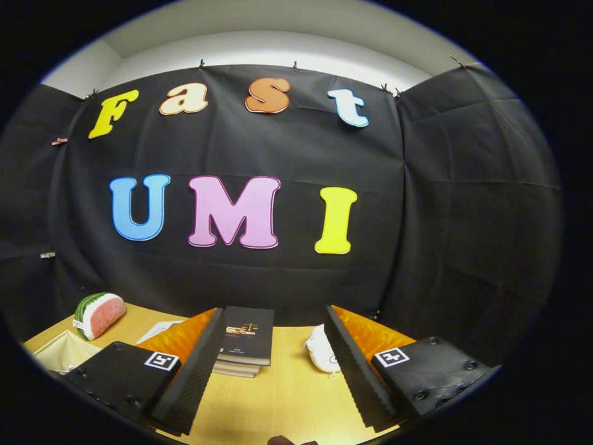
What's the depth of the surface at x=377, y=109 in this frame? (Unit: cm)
86.9 cm
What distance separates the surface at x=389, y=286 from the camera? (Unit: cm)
95.4 cm
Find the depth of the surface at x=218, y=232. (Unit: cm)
75.4 cm
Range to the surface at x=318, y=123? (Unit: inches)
31.9 in
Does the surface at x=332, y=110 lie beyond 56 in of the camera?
no
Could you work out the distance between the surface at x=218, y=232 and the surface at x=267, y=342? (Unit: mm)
506 mm
